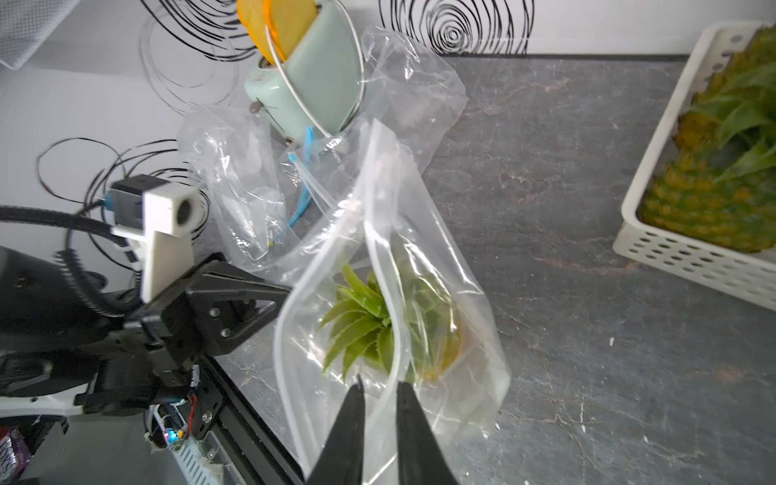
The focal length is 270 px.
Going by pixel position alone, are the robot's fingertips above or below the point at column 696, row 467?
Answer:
above
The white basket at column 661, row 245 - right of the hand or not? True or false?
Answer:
true
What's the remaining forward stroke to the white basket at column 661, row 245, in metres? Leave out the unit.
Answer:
0.17
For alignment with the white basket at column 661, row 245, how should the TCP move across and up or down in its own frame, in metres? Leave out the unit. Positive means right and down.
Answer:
(0.27, 0.03)
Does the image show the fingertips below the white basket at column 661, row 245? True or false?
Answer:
true
